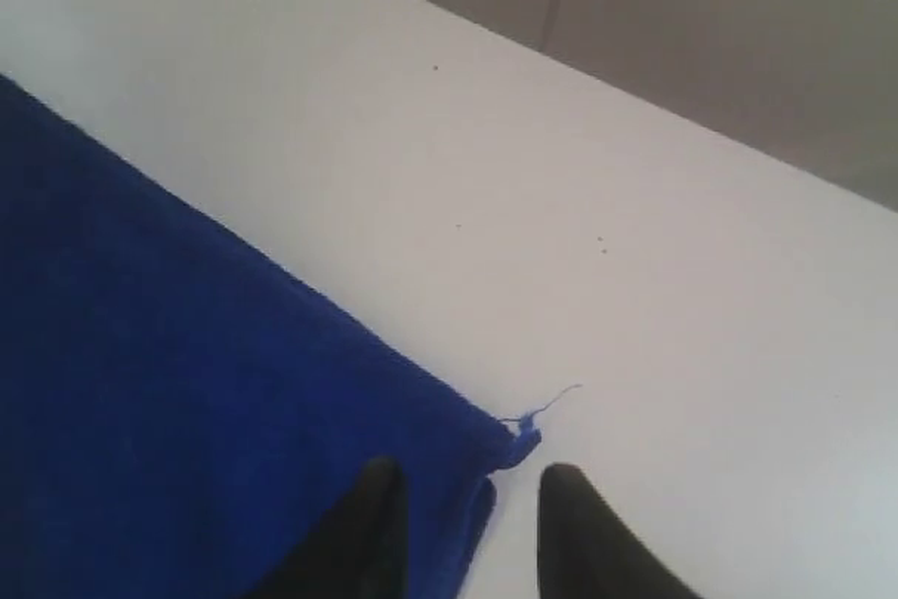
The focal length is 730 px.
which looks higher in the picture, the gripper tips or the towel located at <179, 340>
The towel located at <179, 340> is higher in the picture.
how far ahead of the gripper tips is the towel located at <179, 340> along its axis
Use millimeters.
152 mm from the fingertips.
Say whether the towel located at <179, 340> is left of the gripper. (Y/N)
Y
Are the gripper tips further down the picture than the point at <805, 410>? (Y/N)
Y.
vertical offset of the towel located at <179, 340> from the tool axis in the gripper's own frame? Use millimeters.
Go 30 mm down.
